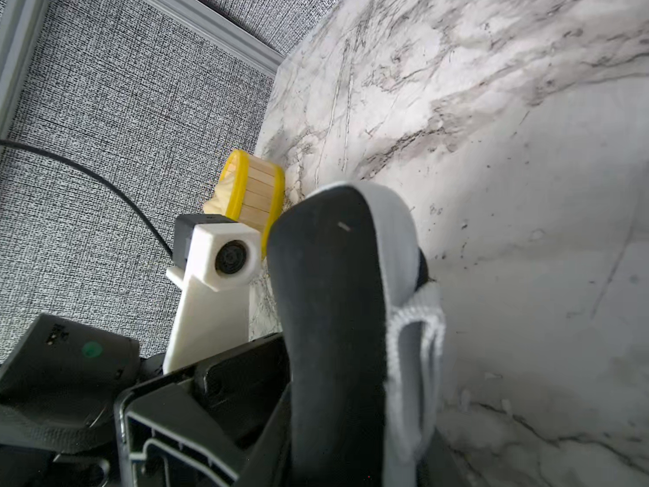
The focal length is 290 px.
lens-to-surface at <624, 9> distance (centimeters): 10.3
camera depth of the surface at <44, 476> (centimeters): 16.7
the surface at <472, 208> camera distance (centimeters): 14.5
